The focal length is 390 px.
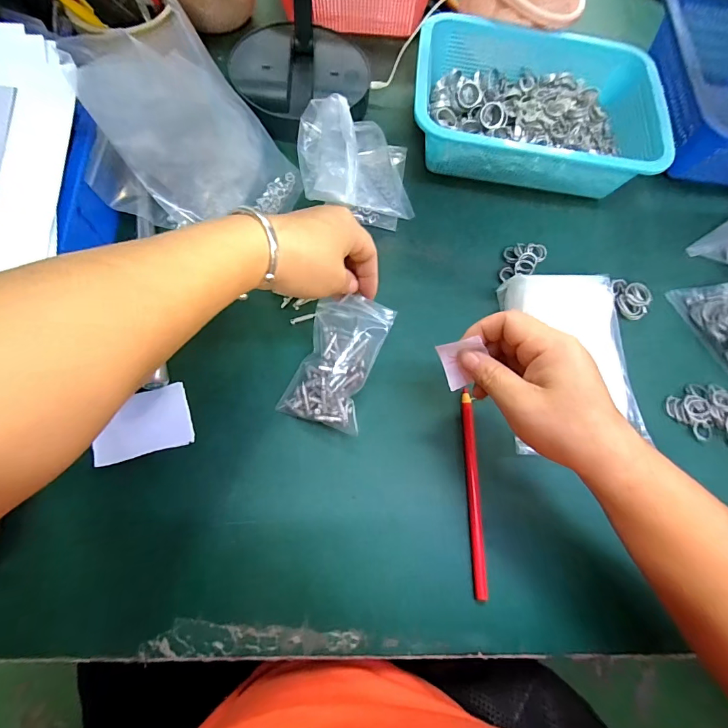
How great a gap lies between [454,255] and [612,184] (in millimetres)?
192

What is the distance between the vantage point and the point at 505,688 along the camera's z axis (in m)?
0.333

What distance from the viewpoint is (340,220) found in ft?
0.871

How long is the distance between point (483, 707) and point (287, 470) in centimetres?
26.1

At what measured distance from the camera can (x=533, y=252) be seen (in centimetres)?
42.1

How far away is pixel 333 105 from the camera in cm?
37.8

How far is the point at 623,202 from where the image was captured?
0.464 meters

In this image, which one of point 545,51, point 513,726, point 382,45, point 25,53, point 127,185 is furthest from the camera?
point 382,45

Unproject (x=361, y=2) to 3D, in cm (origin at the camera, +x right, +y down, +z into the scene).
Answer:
(-0.4, -42.6, 46.1)

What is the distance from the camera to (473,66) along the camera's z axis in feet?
1.560

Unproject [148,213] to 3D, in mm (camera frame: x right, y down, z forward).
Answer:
(-214, -149, 383)

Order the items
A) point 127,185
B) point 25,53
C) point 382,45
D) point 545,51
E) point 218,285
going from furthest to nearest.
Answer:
point 382,45 → point 545,51 → point 127,185 → point 25,53 → point 218,285

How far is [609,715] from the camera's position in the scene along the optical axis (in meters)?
0.887

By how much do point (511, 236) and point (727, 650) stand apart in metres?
0.377

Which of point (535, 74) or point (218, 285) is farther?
point (535, 74)

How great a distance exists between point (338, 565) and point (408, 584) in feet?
0.186

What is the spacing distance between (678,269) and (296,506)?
48.4cm

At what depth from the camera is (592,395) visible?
0.725 feet

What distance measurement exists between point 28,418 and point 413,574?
0.275m

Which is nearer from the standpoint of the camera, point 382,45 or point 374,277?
point 374,277

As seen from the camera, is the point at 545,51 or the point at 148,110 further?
the point at 545,51

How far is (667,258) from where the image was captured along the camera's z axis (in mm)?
450

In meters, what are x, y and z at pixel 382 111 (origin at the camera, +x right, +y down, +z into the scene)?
(0.023, -0.316, 0.488)
